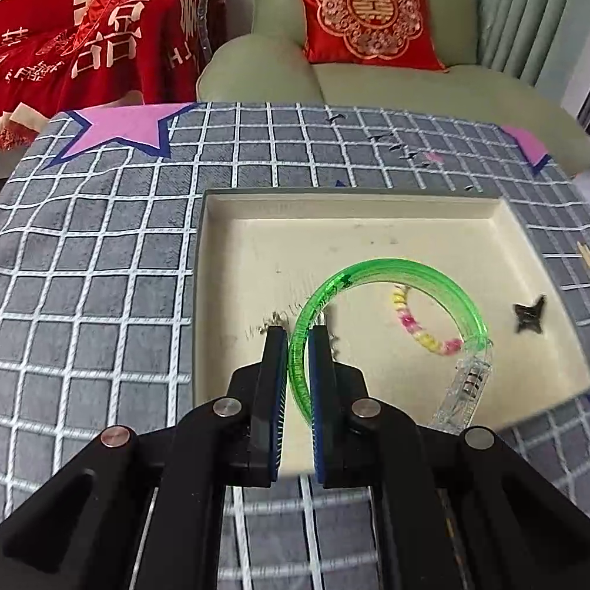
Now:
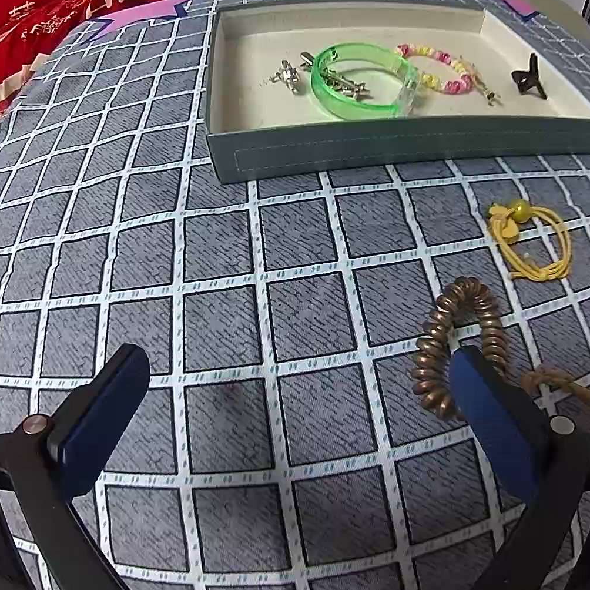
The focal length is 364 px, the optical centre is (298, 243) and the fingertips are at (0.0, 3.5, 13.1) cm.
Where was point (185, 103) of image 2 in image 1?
[164, 341]
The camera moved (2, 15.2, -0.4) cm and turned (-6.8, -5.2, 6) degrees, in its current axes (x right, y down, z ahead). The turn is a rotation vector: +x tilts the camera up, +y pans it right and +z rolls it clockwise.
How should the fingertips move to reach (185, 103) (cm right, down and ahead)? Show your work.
Match in image 1: (164, 341)
Lens distortion: too large to triangulate
Estimated depth: about 24.8 cm
Right of the camera: about -8.4 cm
Down from the camera: about -10.5 cm
From the fingertips = (right, down, depth) - fingertips = (-8.4, -10.5, 24.8) - (0.0, 3.5, 13.1) = (-8.4, -14.0, 11.7) cm
Is that point where the fingertips would close? no
